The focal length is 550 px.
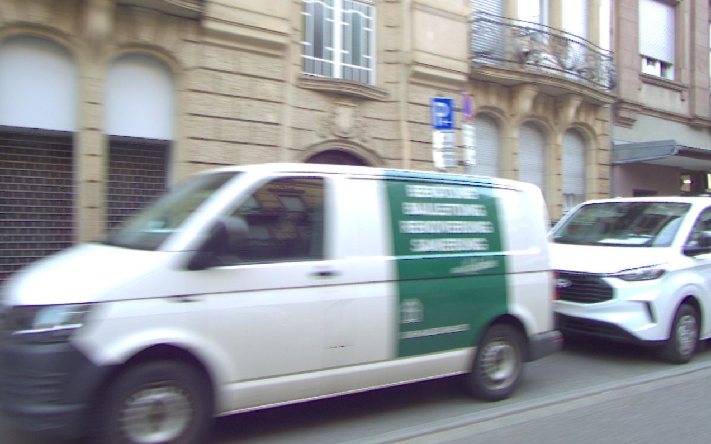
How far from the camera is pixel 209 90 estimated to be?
7.39 metres

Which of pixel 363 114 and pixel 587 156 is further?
pixel 587 156

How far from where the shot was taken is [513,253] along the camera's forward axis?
16.5ft

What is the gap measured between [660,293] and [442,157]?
2.94 metres

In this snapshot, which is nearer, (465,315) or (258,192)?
(258,192)

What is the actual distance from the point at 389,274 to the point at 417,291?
261mm

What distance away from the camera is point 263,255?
358 cm

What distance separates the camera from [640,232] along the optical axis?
24.2 feet

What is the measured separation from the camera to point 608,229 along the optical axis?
750 centimetres

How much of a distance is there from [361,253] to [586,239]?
4.35 metres

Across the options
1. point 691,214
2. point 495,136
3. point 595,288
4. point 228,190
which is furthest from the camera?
point 495,136

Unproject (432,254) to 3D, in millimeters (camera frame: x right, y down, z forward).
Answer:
(599, 244, 4401)

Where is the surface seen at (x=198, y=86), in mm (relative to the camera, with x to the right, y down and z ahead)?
(-2149, -1784, 7337)

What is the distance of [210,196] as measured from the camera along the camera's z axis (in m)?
3.49

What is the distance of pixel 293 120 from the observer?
8.36 m

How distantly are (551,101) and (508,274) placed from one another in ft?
26.1

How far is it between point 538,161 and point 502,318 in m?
7.63

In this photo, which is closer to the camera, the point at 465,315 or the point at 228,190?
the point at 228,190

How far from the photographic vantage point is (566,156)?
41.6ft

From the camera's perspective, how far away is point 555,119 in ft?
39.1

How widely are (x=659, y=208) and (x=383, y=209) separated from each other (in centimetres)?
488

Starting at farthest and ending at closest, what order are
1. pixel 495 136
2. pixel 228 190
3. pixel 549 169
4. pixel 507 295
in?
1. pixel 549 169
2. pixel 495 136
3. pixel 507 295
4. pixel 228 190

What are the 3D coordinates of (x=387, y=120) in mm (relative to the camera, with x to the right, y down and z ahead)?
(518, -1647, 9448)
